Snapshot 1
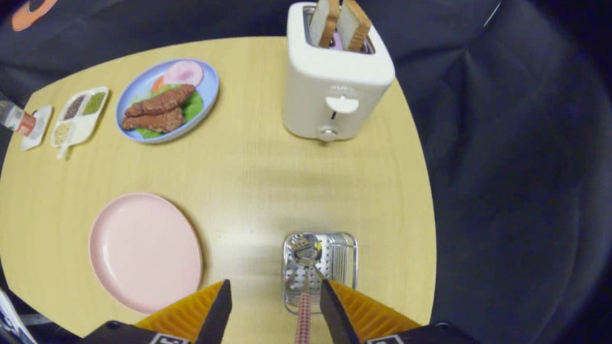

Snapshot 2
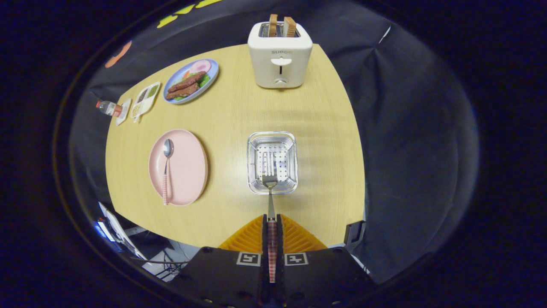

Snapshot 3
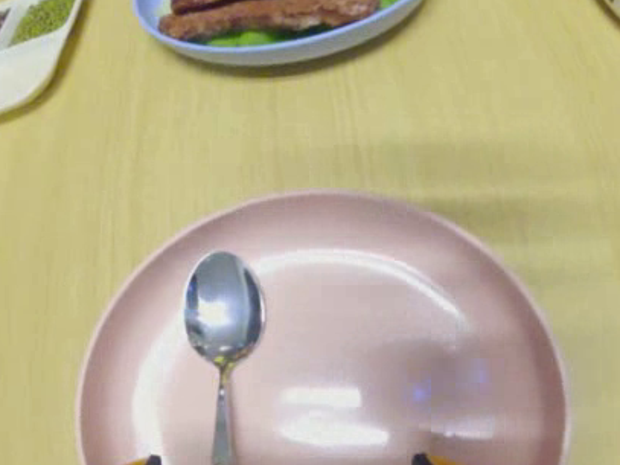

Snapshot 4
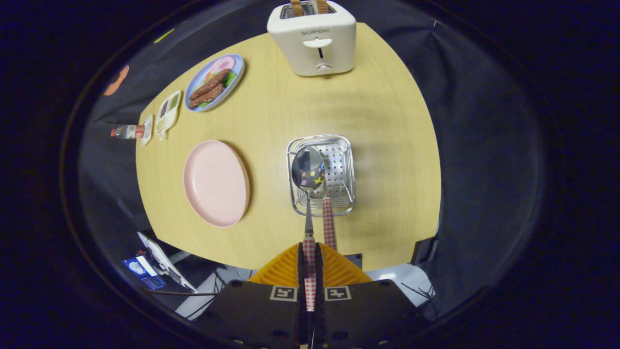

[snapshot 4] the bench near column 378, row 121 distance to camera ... 0.253 m
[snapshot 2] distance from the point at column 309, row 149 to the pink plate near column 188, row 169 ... 0.297 m
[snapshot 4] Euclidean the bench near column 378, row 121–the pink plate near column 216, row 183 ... 0.368 m
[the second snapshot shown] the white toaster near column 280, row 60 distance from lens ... 0.195 m
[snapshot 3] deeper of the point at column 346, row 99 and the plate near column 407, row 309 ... the point at column 346, row 99
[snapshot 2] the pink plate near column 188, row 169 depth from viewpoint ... 0.285 m
